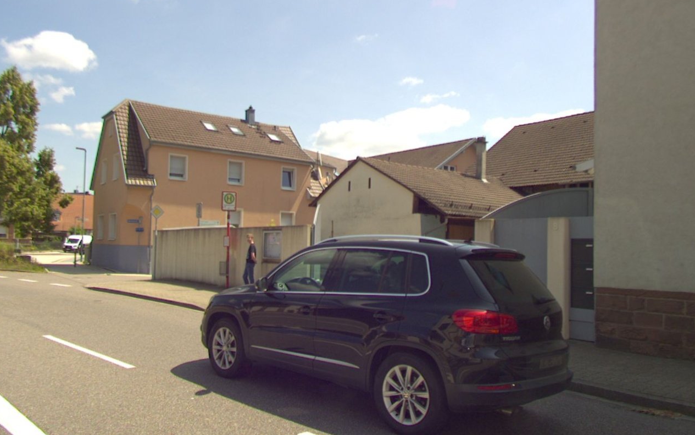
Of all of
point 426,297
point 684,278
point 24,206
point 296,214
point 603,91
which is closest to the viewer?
point 426,297

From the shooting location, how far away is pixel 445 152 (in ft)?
147

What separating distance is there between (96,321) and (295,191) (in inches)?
968

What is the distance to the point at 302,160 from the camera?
34.9 m

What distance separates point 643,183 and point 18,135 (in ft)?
111

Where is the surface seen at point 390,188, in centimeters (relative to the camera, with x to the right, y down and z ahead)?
(185, -121, 2414)

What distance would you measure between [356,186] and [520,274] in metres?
21.9

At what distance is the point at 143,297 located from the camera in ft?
48.1

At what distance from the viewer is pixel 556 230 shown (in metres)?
9.40

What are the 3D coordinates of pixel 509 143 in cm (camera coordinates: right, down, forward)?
(1076, -483, 3765)

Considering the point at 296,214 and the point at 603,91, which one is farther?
the point at 296,214

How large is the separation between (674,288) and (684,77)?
9.53ft

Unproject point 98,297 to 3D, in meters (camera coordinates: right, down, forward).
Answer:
(-6.94, 2.16, 14.76)

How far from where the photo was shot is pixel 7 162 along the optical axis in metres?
27.6

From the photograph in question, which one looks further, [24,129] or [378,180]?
[24,129]

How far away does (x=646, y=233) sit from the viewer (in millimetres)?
8380

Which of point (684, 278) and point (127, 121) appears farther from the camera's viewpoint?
point (127, 121)

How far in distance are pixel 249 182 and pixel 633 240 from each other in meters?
26.4

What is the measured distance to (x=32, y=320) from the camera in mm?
9871

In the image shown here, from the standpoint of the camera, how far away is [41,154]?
32.1 meters

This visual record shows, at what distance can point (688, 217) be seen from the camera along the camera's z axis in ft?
26.2

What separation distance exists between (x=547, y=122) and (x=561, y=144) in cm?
541

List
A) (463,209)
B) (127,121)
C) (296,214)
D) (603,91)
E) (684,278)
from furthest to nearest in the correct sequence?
(296,214) → (127,121) → (463,209) → (603,91) → (684,278)
